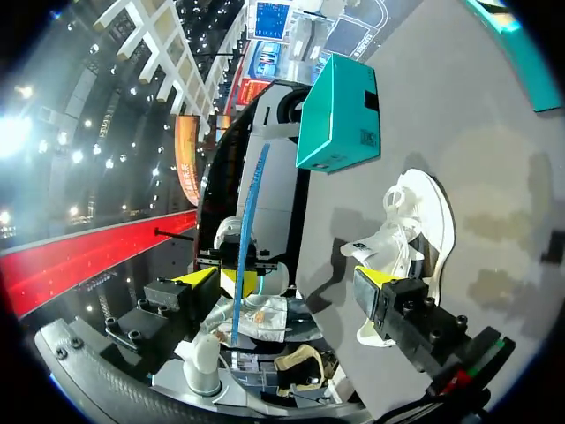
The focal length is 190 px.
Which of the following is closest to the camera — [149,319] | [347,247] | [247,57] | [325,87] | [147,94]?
[149,319]

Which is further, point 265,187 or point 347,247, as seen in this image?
point 265,187

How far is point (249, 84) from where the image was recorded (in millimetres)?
6130

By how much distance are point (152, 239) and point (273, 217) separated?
16.494ft

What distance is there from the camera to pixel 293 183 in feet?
8.881

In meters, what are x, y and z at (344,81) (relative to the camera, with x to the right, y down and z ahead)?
(0.159, -0.321, 0.397)

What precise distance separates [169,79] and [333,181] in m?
7.267

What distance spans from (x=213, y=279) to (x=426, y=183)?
0.295 meters

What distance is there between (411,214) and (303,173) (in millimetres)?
2548

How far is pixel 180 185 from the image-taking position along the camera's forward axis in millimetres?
6091

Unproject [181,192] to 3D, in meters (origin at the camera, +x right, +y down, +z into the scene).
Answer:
(-3.806, -0.444, 6.178)

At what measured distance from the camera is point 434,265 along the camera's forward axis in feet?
0.640

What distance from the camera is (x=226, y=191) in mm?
2599

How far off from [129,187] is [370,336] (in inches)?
244.90

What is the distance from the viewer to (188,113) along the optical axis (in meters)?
6.205

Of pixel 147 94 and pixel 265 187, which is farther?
pixel 147 94

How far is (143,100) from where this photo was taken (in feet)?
12.995

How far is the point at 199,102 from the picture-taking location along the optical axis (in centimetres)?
633.6

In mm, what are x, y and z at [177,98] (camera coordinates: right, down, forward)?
(-4040, -3974, 5374)

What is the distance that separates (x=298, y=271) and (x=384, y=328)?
0.995m

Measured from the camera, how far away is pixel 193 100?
6.107m

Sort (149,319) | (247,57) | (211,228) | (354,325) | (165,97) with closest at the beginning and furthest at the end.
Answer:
(149,319) < (354,325) < (211,228) < (165,97) < (247,57)

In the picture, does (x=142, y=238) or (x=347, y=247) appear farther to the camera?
(x=142, y=238)
